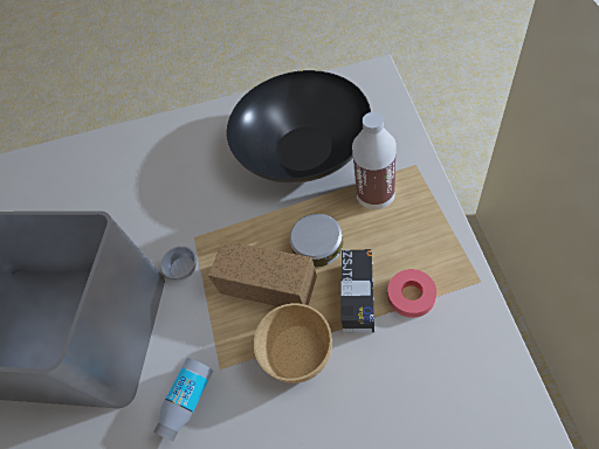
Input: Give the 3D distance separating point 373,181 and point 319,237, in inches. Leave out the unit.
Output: 4.8
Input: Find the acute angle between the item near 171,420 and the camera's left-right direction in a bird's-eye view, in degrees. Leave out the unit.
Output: 67
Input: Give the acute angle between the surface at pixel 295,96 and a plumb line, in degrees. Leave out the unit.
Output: 47
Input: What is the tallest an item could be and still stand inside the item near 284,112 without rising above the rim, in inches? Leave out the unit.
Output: 2.9
